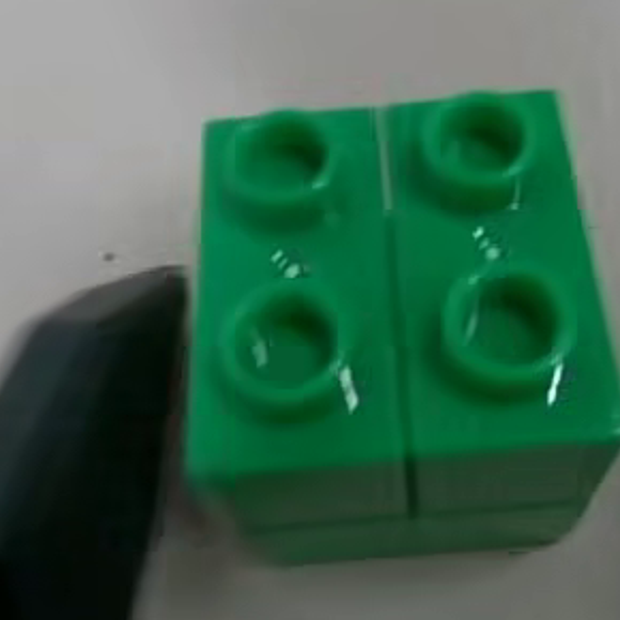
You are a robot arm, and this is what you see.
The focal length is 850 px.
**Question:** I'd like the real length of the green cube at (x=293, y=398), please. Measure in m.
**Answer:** 0.039

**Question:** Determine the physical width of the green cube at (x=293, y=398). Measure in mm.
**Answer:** 17

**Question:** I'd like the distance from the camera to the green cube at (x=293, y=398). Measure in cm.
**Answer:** 6.7

